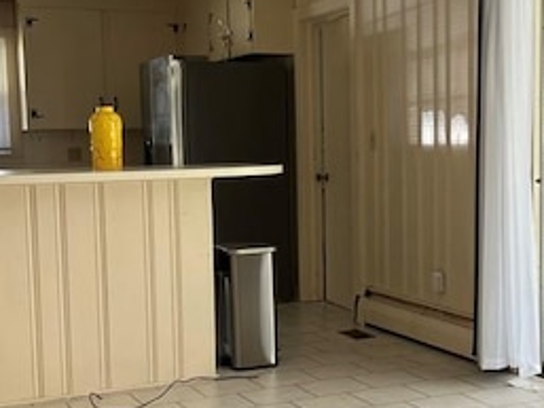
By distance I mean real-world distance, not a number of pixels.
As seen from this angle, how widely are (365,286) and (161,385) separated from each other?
5.96 feet

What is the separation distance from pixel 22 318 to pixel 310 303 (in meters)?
2.74

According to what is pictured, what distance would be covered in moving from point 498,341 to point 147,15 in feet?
15.8

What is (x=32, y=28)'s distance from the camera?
8012 mm

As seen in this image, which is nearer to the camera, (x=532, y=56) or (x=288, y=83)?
(x=532, y=56)

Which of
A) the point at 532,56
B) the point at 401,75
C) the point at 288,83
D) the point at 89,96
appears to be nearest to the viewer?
the point at 532,56

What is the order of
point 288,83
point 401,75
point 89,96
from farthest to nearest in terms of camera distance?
point 89,96 > point 288,83 > point 401,75

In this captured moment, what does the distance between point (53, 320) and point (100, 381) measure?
36 centimetres

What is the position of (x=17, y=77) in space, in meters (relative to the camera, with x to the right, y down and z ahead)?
(-1.95, -0.98, 8.03)

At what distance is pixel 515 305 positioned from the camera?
4525mm

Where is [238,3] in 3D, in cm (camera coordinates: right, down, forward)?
(-23, -142, 714)

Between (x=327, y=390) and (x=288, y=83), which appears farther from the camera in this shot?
(x=288, y=83)

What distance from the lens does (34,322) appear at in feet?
15.1

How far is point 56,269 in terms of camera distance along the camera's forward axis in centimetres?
463

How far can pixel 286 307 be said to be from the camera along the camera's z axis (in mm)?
6815

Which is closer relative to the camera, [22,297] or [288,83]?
[22,297]

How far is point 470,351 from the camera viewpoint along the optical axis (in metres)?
5.01

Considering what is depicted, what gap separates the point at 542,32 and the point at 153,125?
3.34 metres

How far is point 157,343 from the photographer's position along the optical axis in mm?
4811

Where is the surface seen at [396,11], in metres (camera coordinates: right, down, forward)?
(0.71, -1.10, 5.67)

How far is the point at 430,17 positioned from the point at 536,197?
1274 mm

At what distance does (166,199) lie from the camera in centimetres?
478

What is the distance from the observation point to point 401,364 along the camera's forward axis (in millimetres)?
5071
